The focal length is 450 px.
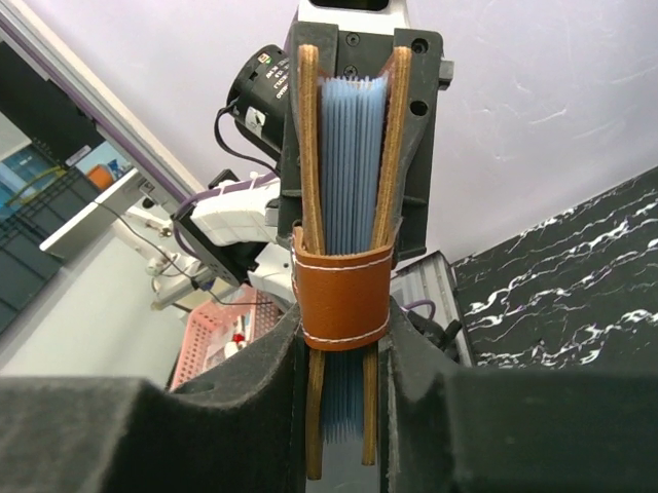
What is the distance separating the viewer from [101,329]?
2482 millimetres

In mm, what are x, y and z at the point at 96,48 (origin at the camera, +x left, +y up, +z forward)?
(321, 275, 650)

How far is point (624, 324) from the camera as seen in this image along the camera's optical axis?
0.51 metres

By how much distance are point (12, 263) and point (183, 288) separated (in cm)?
139.3

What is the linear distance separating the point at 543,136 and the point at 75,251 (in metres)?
0.91

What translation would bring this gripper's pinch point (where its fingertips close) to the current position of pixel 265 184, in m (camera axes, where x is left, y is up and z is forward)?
(0.066, 0.079, 0.291)

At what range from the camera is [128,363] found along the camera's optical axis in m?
2.51

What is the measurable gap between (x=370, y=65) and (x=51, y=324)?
8.272 feet

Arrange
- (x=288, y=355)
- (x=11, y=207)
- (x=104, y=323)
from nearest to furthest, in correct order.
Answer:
(x=288, y=355) → (x=104, y=323) → (x=11, y=207)

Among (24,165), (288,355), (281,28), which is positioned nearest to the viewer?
(288,355)

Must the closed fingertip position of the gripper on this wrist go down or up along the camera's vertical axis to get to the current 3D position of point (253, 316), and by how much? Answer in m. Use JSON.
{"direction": "down", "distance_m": 0.121}

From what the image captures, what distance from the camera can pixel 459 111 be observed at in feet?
2.22

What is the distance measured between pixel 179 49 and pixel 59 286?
85.82 inches

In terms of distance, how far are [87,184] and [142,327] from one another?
0.97 meters

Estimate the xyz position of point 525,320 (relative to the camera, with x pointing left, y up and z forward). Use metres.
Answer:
(-0.277, -0.105, 0.601)

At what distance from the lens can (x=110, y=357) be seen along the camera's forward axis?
95.86 inches

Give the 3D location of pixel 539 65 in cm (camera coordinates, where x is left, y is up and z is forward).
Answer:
(-31.0, 26.8, 63.0)

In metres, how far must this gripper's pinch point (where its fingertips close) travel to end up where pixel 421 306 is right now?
0.63

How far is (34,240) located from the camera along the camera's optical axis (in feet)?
8.00

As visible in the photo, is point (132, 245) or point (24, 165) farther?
point (24, 165)

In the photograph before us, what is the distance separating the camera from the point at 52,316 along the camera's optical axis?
2302 millimetres

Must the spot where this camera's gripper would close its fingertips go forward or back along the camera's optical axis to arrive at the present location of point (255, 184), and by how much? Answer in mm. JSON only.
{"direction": "forward", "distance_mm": 305}

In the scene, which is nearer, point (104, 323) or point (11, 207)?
point (104, 323)

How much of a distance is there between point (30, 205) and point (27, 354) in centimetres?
84.8

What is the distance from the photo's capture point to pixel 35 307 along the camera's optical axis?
2261mm

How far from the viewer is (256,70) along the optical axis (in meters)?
0.29
